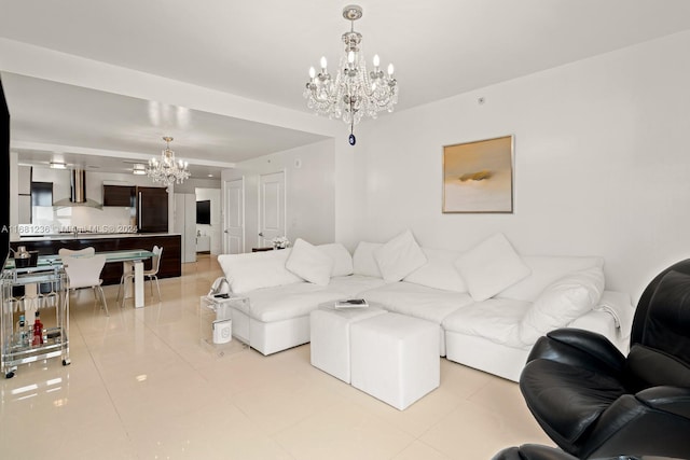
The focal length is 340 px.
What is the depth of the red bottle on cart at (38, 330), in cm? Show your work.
Endpoints: (38, 311), (38, 346)
Actual size: about 31.7 cm
Apparent size = 346 - 311 = 35 px
Depth = focal length * actual size / apparent size = 340 * 31.7 / 35 = 307.9 cm
